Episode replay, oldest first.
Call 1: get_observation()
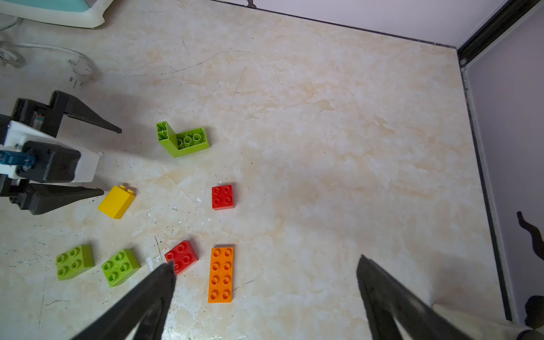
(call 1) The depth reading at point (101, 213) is 301mm.
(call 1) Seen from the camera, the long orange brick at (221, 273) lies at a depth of 267mm.
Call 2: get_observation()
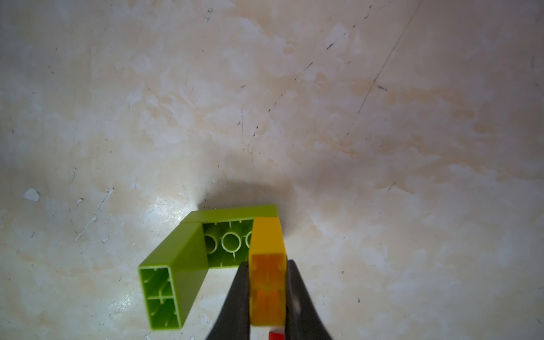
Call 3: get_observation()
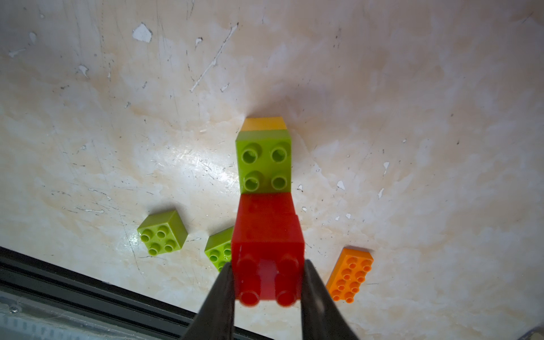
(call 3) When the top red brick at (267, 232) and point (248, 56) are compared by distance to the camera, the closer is the top red brick at (267, 232).
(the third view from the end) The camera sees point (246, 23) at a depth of 470mm.
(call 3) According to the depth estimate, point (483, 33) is 139mm from the camera.
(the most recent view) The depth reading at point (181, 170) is 177mm.
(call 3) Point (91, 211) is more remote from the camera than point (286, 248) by 113mm.
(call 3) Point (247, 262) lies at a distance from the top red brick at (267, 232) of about 14mm.
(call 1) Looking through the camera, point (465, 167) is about 345mm away.
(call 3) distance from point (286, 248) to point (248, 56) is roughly 128mm
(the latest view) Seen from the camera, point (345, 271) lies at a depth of 209mm.
